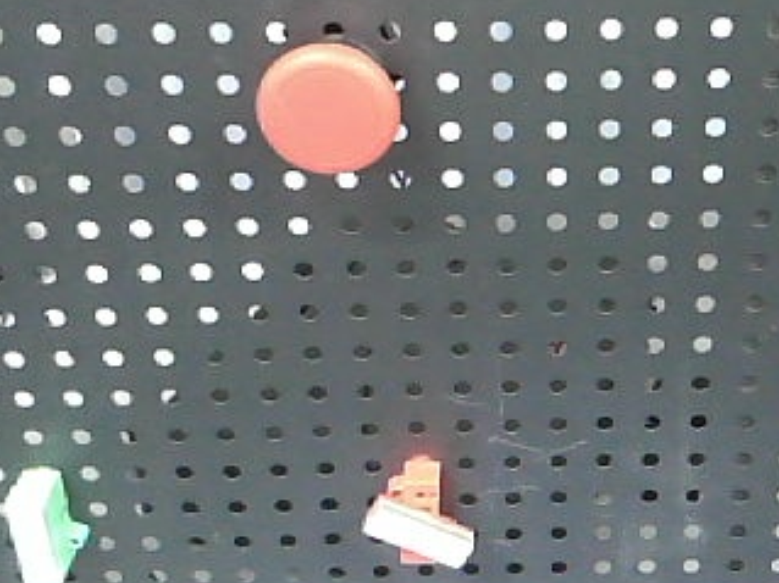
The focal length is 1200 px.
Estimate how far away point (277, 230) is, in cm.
36.8
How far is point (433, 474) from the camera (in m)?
0.408
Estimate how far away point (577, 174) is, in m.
0.364
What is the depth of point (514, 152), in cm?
36.1
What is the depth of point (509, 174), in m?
0.363
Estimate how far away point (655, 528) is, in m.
0.427
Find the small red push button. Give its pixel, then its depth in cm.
(326, 108), 32.6 cm
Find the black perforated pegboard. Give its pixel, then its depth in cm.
(680, 184), 36.6 cm
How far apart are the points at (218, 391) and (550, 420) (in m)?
0.110
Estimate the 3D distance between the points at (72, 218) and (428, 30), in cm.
12.7
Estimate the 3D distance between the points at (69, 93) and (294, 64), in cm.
7.7
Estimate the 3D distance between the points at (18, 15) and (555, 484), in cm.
22.8
